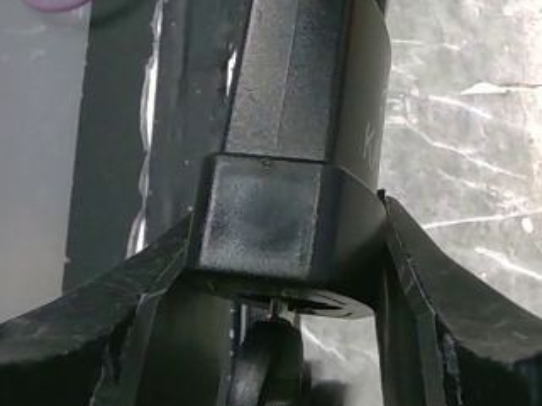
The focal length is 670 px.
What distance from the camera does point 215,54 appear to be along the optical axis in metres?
0.453

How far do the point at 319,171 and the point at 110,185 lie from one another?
37.5 cm

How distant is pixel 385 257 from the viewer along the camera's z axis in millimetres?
108

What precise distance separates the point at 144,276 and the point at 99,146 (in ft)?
1.236

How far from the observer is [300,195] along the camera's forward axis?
0.301 feet

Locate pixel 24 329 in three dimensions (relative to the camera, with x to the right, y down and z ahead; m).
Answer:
(-0.028, 0.014, 0.080)

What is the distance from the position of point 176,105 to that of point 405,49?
157mm

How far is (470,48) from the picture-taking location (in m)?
0.405

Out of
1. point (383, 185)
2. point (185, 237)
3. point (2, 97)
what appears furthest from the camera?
point (2, 97)

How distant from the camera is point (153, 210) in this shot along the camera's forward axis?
438 mm

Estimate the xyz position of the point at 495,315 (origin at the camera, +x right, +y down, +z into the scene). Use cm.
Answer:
(2.7, 1.4, 8.1)

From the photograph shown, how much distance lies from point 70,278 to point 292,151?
37.7cm

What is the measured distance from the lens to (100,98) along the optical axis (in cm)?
46.8

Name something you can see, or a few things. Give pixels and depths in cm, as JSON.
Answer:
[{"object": "black padlock", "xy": [305, 85], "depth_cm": 9.6}]

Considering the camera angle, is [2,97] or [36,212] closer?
[36,212]

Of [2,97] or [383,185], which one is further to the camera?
[2,97]

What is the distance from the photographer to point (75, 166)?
46.1cm

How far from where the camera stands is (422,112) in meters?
0.406
